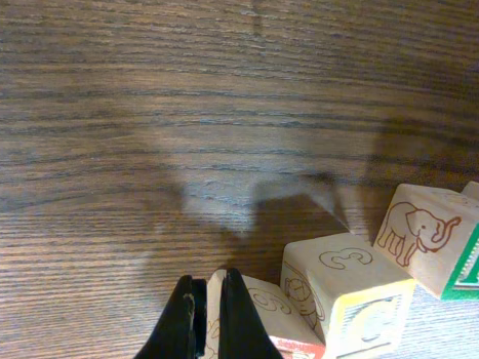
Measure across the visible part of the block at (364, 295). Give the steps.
True span ~ 4.0 cm
Endpoints: (286, 295), (411, 295)
Span in the image = 411 - 286 = 125 px
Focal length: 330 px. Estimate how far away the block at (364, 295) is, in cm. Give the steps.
Depth = focal length * true span / span in the image = 330 * 4.0 / 125 = 10.6 cm
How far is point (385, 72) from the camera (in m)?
0.111
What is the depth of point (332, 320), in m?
0.099
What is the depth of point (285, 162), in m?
0.112
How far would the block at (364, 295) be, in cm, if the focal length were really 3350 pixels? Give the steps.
Depth = focal length * true span / span in the image = 3350 * 4.0 / 125 = 107.2 cm
